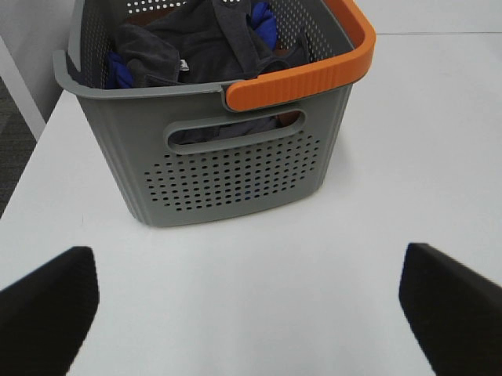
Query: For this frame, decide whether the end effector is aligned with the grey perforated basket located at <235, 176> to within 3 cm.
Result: No.
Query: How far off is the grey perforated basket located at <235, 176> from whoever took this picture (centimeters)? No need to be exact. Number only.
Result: 37
